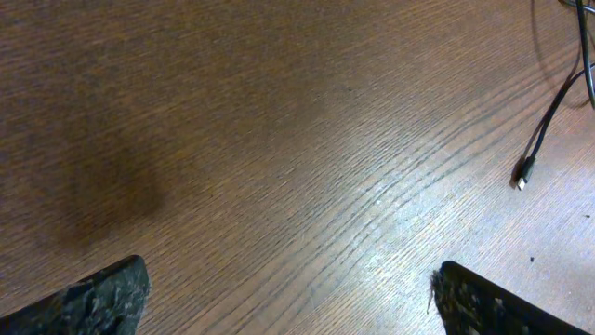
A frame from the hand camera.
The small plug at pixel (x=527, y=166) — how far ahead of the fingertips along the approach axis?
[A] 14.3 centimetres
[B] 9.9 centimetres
[A]
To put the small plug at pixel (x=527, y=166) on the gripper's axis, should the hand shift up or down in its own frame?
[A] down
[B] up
[A]
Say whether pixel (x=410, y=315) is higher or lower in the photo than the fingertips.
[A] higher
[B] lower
[B]
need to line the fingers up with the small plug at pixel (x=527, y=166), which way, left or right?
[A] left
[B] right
[B]
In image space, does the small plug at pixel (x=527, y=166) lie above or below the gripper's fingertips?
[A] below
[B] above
[B]
